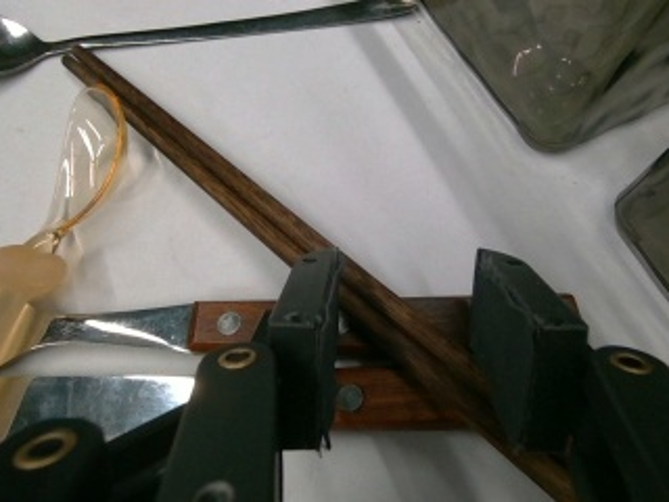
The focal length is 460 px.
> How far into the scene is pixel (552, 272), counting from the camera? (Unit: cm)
12.2cm.
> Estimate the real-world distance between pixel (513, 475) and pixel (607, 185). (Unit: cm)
8.7cm.
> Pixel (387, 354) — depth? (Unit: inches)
4.1in.
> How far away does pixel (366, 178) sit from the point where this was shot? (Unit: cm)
13.7cm.
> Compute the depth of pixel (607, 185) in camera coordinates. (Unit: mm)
131mm.
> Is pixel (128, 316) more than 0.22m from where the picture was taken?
No.
